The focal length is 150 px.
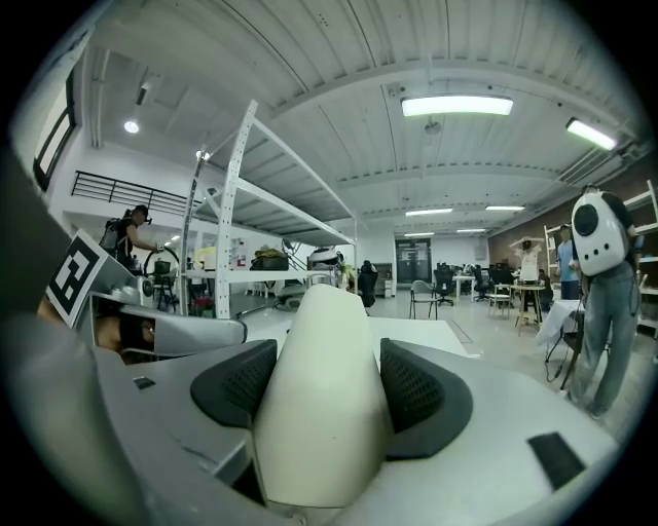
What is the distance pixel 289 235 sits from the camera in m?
1.663

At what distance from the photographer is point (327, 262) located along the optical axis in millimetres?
1612

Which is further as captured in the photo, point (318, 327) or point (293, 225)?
point (293, 225)

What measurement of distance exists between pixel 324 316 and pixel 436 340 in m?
0.638

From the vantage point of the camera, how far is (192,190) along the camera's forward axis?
0.817 m

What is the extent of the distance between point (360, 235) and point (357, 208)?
1205mm

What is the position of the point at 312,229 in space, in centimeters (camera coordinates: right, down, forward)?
(-16.4, -33.1, 149.1)

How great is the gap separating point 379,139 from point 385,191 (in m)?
1.677

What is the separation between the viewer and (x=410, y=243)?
4.844 meters

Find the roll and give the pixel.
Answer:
(316,402)

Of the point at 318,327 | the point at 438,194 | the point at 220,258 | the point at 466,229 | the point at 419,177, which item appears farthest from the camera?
the point at 466,229

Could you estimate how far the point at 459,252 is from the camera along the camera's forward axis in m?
4.321

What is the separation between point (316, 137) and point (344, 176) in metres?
1.135

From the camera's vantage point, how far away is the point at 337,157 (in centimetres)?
232.3

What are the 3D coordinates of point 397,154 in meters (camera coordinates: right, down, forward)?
(1.127, -1.794, 2.131)

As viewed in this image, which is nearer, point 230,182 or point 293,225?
point 230,182

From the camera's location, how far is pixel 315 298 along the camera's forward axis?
0.393 feet

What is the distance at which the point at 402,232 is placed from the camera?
16.186ft
